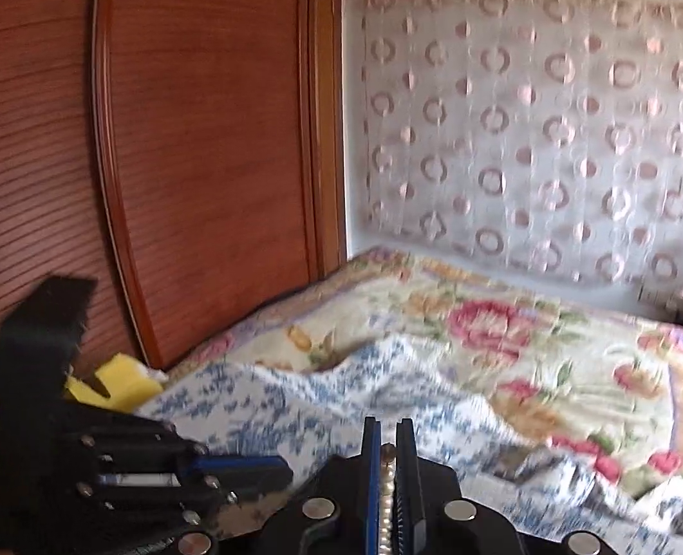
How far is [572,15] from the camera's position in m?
1.34

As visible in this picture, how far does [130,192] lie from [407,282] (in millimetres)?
918

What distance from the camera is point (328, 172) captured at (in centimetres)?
225.0

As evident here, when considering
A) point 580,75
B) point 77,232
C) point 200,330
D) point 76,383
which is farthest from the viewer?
point 580,75

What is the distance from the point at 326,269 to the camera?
156.2 centimetres

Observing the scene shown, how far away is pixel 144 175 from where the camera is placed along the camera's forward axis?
0.86m

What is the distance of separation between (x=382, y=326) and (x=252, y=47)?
92.3 cm

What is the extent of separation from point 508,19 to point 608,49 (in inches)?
20.00

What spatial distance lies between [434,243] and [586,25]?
148.2 cm

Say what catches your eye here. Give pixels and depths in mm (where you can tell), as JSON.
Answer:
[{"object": "tan oval-bead necklace", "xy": [386, 517]}, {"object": "wooden wardrobe", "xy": [67, 156], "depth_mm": 713}]

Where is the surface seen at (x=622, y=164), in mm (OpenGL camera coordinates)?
(1279, 587, -1469)

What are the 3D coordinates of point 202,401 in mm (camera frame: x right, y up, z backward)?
(-175, -146, -451)

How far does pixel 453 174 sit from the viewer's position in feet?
6.60

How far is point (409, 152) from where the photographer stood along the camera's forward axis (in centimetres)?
211.7

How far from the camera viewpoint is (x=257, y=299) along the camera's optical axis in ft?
4.17

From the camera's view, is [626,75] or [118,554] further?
[626,75]

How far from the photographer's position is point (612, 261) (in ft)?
5.38

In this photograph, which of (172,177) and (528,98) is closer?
(172,177)
